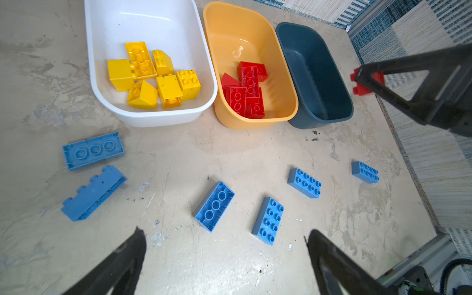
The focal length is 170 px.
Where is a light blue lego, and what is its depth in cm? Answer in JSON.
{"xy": [302, 181], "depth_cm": 31.9}
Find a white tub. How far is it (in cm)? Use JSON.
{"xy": [163, 22], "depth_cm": 33.0}
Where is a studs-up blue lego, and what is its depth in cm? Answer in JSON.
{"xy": [81, 206], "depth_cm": 18.3}
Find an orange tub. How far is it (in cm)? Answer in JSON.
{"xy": [241, 37], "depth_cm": 39.0}
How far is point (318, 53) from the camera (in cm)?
45.5
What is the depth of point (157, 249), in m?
0.223
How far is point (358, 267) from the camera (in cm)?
6.6
